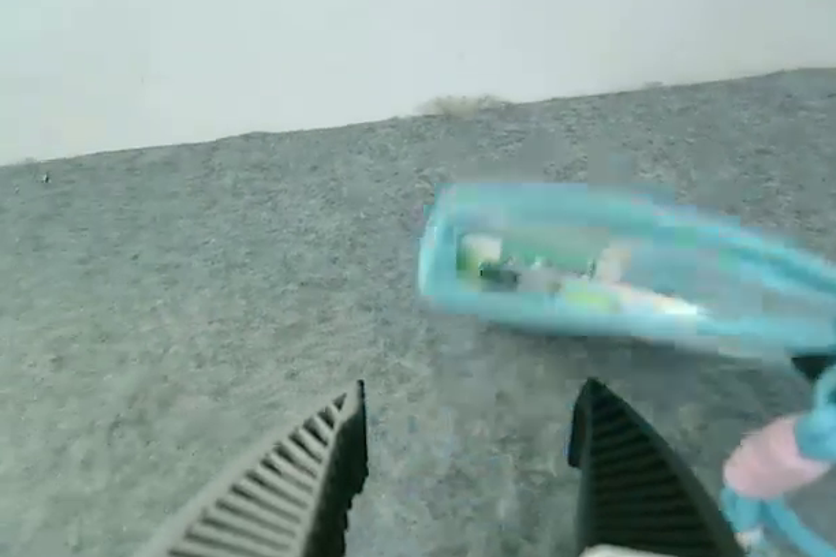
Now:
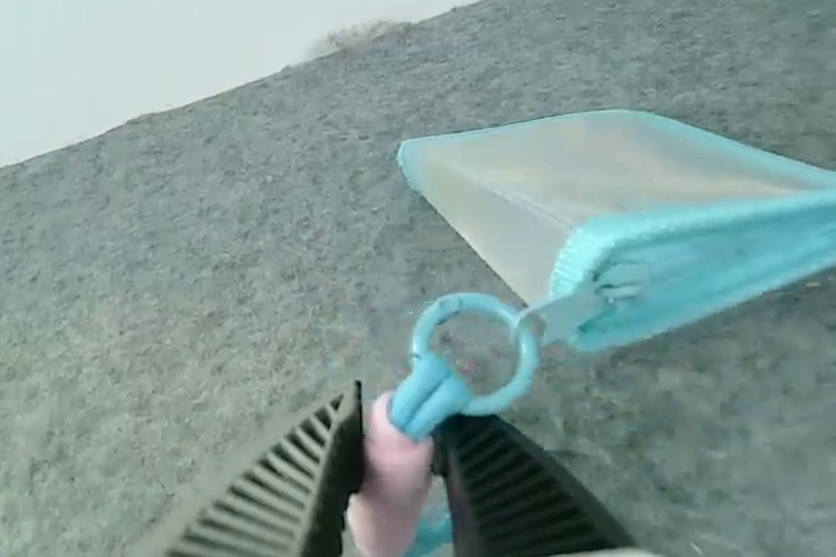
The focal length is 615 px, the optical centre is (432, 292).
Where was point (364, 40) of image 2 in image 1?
[468, 109]
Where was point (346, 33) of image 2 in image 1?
[452, 100]
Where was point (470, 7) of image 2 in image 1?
[569, 100]
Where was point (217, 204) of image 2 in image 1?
[314, 227]
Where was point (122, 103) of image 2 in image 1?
[244, 118]
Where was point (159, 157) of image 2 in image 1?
[266, 174]
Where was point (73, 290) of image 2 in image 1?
[172, 275]
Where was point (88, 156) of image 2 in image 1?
[201, 157]
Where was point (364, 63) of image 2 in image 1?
[464, 130]
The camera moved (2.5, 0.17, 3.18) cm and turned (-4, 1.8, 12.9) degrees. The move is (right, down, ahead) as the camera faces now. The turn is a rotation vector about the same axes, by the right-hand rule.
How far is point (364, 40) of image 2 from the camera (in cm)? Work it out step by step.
Same point in image 1: (468, 109)
Lens distortion: small
With the camera's turn undone = (468, 109) rotated by (4, -1.8, -12.9) degrees = (402, 60)
Parallax in x = 402 - 364 = 38 px
Pixels from centre = 402 - 432 = -30 px
Depth = (focal length * move right - pixels from centre * move ahead) / parallax = (615 * 2.5 - (-30) * 3.18) / 38 = (1537.5 - (-95.4)) / 38 = 1632.9 / 38 = 43.0 cm
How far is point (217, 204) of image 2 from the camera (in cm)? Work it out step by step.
Same point in image 1: (314, 227)
Lens distortion: small
With the camera's turn undone = (314, 227) rotated by (4, -1.8, -12.9) degrees = (276, 214)
Parallax in x = 276 - 217 = 59 px
Pixels from centre = 276 - 432 = -156 px
Depth = (focal length * move right - pixels from centre * move ahead) / parallax = (615 * 2.5 - (-156) * 3.18) / 59 = (1537.5 - (-496.08)) / 59 = 2033.58 / 59 = 34.5 cm
